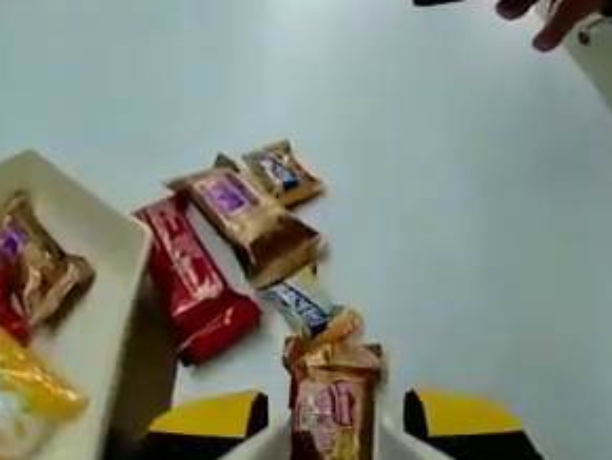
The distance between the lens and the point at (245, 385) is 161mm.
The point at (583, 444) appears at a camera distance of 132mm.
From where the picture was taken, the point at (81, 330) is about 173mm away.
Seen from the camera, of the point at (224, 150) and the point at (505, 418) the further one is the point at (224, 150).
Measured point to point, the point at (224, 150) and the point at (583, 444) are 228mm apart.
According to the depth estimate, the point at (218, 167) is 230mm from the camera.
